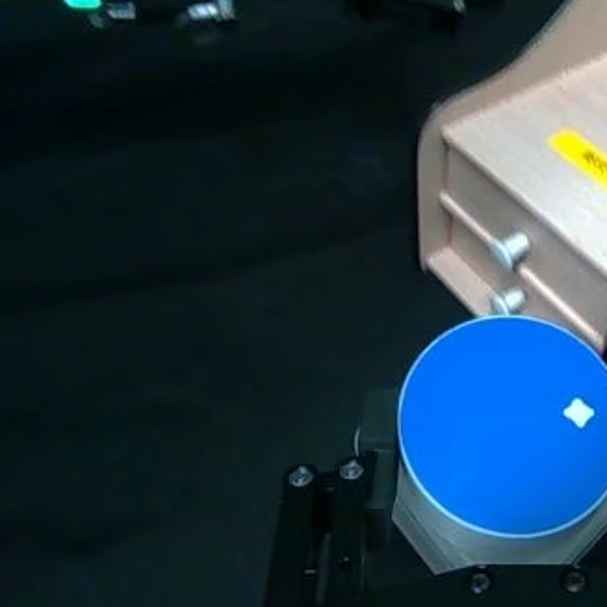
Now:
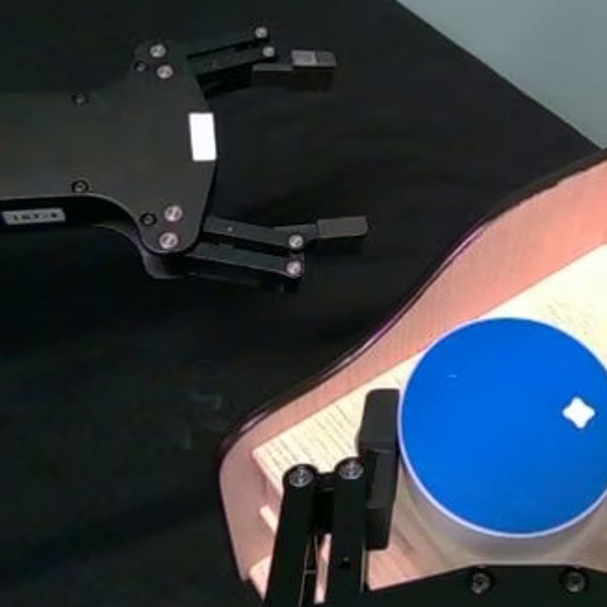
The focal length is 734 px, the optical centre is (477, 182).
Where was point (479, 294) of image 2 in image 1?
[603, 31]
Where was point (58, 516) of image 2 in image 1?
[272, 232]
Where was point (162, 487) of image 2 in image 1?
[346, 215]
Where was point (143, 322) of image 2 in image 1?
[308, 112]
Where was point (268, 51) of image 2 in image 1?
out of view
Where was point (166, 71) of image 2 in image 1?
out of view
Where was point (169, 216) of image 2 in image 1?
out of view
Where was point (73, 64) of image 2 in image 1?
out of view
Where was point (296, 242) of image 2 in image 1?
out of view
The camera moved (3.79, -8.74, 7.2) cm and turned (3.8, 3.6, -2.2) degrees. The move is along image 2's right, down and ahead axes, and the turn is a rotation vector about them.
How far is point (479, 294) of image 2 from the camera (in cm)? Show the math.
Same point in image 1: (603, 31)
Lens distortion: small
Without the rotation = (603, 31) rotated by (-3.8, -3.6, 2.2) degrees = (559, 86)
Disparity in y = 86 - 294 = -208 px
Pixels from centre = 86 - 182 = -96 px
Depth = (focal length * move down - pixels from centre * move ahead) / disparity = (734 * (-8.74) - (-96) * 7.2) / (-208) = (-6415.16 - (-691.2)) / (-208) = -5723.96 / (-208) = 27.5 cm
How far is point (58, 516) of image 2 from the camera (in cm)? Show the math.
Same point in image 1: (272, 232)
Lens distortion: too large to triangulate
Estimated depth ~ 28.6 cm
